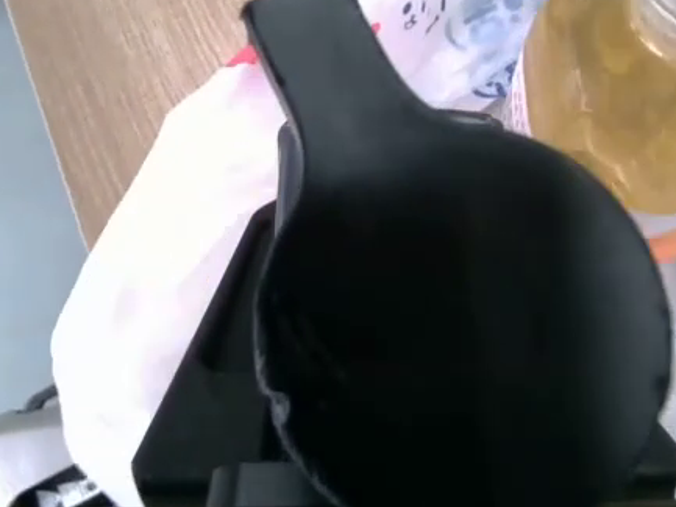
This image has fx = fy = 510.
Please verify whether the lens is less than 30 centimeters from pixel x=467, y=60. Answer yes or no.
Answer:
Yes.
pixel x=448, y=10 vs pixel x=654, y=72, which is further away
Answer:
Pixel x=448, y=10.
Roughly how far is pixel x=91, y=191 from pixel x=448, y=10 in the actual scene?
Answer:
20.2 centimeters.
